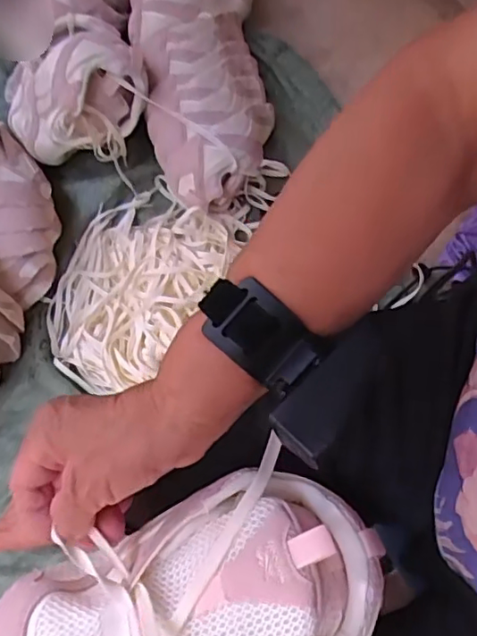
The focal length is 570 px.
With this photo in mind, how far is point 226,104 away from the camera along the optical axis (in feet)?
2.774

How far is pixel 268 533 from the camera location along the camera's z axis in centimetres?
29.6

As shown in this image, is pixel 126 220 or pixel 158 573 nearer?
pixel 158 573

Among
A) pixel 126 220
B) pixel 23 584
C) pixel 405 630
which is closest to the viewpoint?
pixel 23 584

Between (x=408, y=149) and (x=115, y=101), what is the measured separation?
0.685 metres

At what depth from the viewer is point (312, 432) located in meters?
0.268

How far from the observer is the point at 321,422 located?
0.892 feet

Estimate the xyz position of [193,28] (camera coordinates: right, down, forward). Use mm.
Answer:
(-61, -414, 880)

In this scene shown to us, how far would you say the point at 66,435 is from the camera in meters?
0.291

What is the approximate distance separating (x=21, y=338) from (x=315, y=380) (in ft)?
2.199

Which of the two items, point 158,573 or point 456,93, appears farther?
point 158,573

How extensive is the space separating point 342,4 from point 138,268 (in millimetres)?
653

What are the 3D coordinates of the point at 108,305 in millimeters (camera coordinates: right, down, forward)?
(-182, -15, 846)

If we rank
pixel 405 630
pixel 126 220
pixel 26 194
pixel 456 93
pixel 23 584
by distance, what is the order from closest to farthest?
pixel 456 93 → pixel 23 584 → pixel 405 630 → pixel 26 194 → pixel 126 220

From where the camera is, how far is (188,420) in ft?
0.909

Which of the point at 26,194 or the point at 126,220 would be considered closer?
the point at 26,194

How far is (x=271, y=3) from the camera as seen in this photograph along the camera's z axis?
1.065 metres

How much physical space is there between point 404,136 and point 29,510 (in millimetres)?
269

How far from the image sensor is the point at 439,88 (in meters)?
0.245

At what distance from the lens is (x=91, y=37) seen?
2.681 feet

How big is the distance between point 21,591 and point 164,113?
2.132ft

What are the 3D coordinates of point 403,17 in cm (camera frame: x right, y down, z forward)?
(30.4, -54.4, 107.6)

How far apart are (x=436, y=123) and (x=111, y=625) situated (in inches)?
11.59
